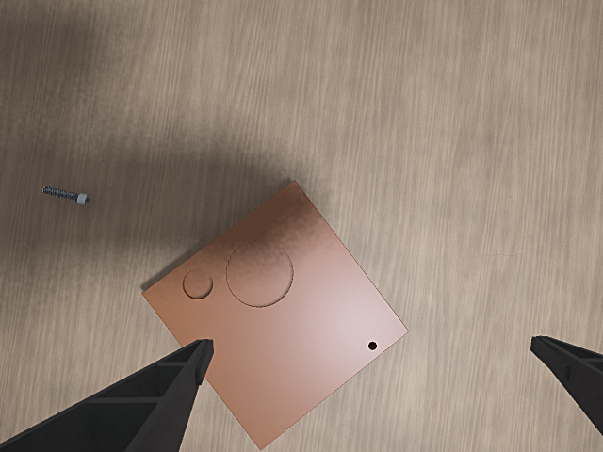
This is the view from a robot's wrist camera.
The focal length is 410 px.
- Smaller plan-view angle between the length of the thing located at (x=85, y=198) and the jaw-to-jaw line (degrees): 15 deg
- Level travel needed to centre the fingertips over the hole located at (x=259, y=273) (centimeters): 4.0 centimeters
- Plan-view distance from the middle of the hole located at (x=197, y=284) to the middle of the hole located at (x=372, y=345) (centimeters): 13.7 centimeters
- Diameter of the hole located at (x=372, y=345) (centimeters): 0.6 centimeters
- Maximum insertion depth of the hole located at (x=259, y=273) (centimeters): 0.3 centimeters
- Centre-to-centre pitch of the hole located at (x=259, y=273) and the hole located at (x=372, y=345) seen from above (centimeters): 10.0 centimeters
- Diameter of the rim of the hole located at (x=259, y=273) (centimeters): 5.0 centimeters
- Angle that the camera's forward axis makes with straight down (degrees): 5 deg
